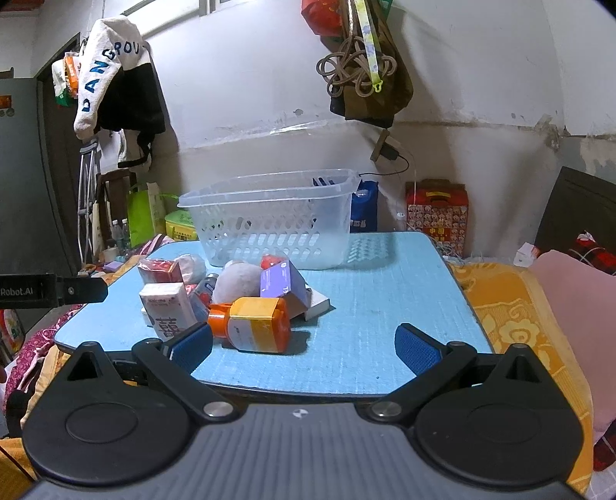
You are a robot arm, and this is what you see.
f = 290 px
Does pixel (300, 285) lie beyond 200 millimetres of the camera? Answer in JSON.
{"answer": true}
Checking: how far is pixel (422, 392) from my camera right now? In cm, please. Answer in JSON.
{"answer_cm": 6.1}
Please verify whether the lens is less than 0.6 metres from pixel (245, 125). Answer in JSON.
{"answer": false}
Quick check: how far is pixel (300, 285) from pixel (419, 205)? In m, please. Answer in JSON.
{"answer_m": 0.901}
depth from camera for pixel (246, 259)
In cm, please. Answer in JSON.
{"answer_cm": 45.3}
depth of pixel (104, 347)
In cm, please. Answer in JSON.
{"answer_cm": 28.7}
